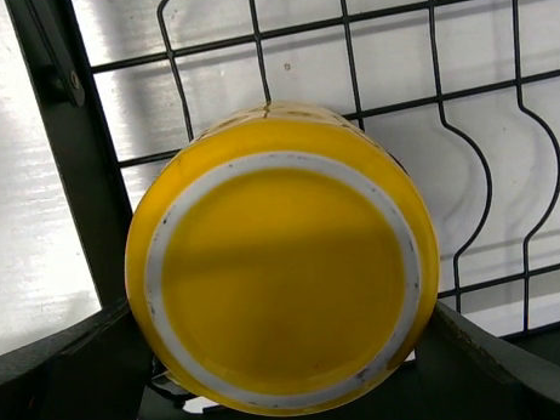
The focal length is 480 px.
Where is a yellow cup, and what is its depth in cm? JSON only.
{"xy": [284, 250], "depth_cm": 11.6}
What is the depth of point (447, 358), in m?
0.115
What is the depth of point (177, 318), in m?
0.119
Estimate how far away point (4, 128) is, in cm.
20.6
